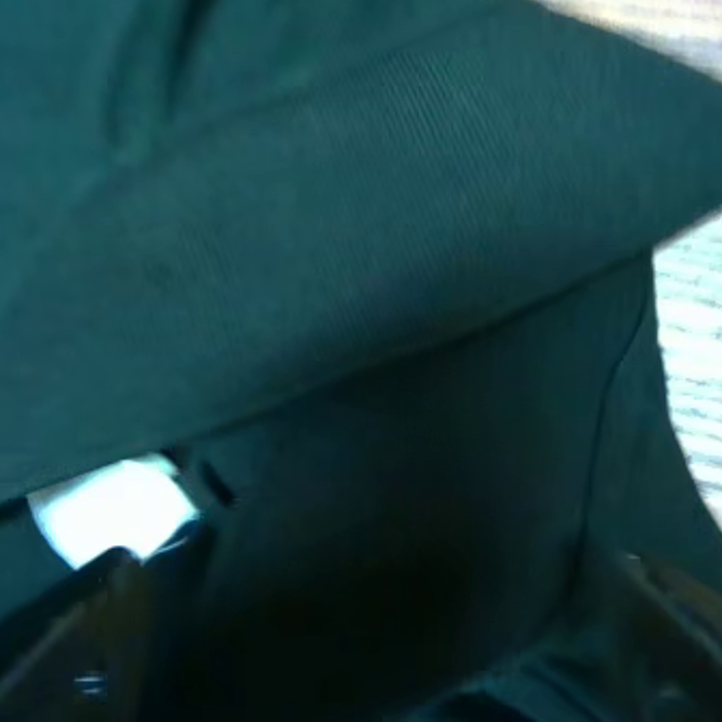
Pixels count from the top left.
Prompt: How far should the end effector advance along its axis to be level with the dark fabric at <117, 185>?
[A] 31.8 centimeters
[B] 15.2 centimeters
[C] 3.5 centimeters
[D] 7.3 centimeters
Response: D

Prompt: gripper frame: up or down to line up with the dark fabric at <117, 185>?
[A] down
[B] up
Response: B

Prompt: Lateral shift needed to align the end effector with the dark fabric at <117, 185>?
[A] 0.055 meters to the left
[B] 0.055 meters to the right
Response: A

